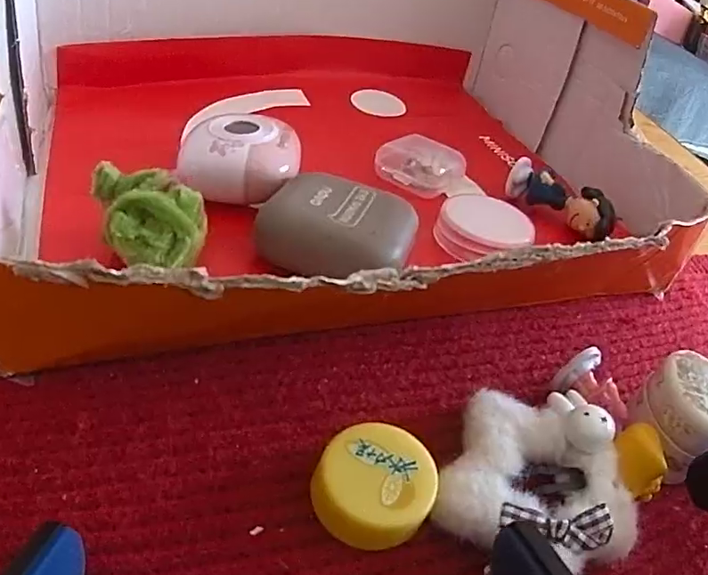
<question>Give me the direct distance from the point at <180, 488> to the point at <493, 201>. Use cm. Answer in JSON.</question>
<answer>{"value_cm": 16.7}</answer>
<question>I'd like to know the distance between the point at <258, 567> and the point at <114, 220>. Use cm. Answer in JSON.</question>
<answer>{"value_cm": 9.9}</answer>
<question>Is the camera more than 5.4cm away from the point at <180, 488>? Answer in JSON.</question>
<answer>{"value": true}</answer>
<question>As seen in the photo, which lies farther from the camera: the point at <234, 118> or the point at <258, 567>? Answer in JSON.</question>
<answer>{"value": "point at <234, 118>"}</answer>
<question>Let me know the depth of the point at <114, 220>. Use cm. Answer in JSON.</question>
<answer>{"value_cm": 13.9}</answer>
